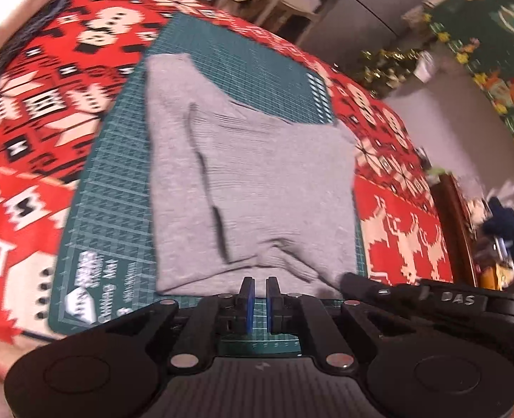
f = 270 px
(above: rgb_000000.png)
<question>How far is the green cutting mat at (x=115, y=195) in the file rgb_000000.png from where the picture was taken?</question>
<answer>6.9 in</answer>
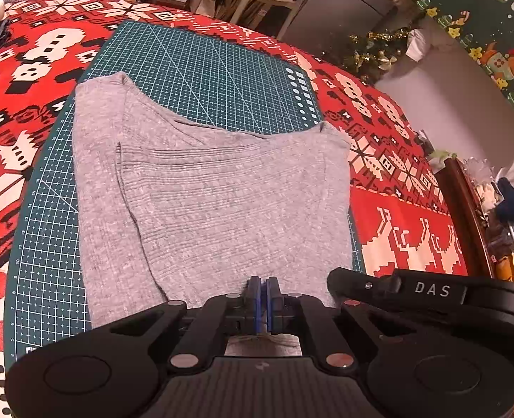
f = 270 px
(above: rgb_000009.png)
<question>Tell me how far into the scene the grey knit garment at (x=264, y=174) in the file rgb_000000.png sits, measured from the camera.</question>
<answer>9.2 in</answer>
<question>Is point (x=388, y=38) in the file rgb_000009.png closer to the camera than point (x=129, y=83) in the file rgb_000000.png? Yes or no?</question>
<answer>No</answer>
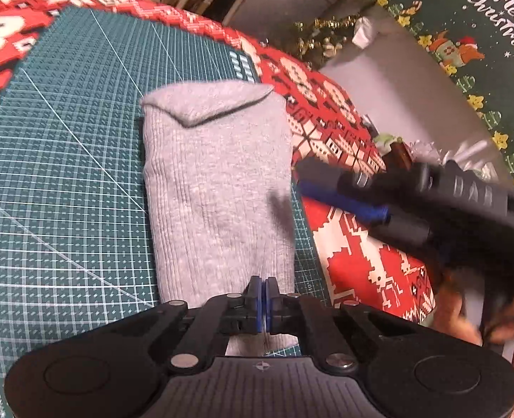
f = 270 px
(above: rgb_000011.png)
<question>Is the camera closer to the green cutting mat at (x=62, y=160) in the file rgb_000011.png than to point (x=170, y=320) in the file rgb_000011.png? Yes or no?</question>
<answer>No</answer>
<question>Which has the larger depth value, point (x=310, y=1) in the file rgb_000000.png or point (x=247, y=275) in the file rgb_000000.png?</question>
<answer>Point (x=310, y=1) in the file rgb_000000.png</answer>
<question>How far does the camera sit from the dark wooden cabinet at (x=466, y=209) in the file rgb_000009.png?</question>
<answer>24.2 in</answer>
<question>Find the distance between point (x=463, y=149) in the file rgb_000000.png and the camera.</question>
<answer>38.6 in</answer>
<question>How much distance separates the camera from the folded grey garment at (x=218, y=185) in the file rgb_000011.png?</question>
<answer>8.5 in</answer>
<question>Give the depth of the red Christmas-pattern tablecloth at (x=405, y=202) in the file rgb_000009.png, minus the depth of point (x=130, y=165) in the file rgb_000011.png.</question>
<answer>5.2 in</answer>
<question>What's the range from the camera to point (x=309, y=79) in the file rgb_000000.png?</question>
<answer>16.5 in</answer>
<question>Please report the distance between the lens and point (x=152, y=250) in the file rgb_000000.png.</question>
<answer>6.8 in</answer>
